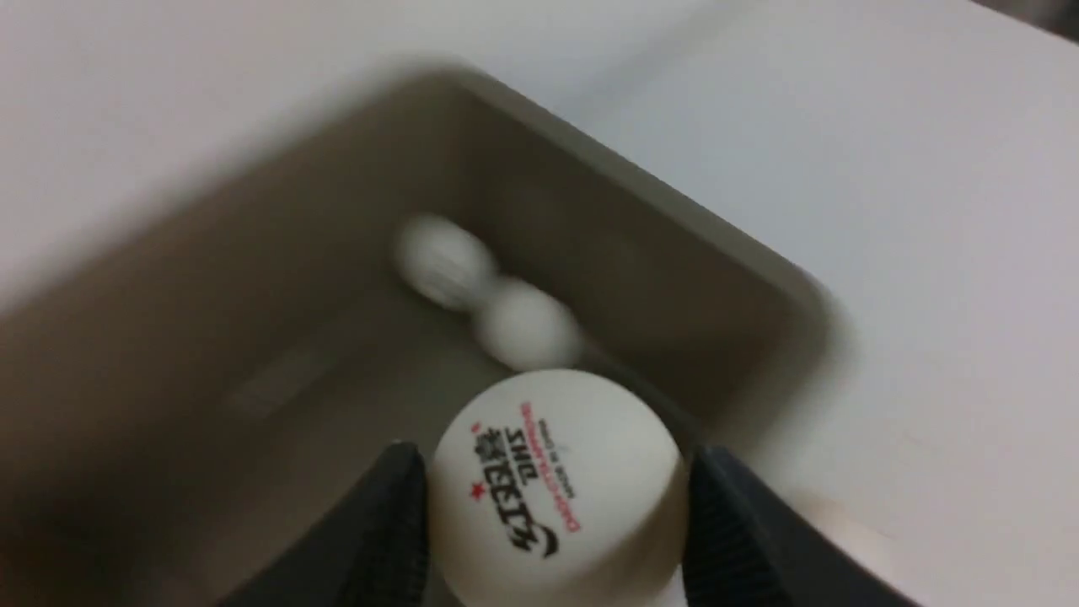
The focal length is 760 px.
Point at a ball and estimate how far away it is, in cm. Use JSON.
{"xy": [560, 487], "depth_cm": 10.2}
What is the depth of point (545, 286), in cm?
39.9
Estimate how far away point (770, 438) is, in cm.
25.9
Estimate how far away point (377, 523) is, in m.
0.090
